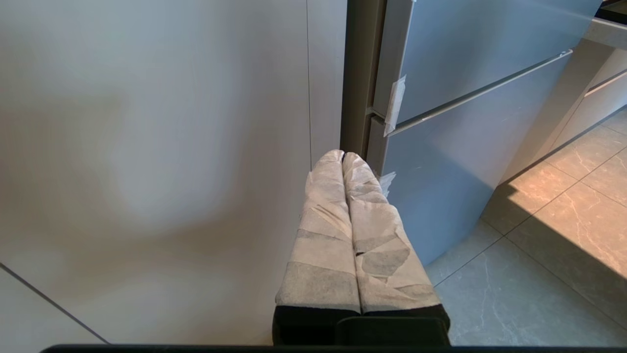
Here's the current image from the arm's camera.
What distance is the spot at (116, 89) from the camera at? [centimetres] Looks like 35.5 cm.
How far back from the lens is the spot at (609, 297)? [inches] Roughly 45.5 in from the viewpoint.
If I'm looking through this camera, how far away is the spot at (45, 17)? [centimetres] 28.9 cm, roughly.
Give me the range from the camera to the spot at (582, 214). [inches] 55.2 in, roughly.
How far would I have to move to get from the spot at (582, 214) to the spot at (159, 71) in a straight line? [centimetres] ~174.4 cm
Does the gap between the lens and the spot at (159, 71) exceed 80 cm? No
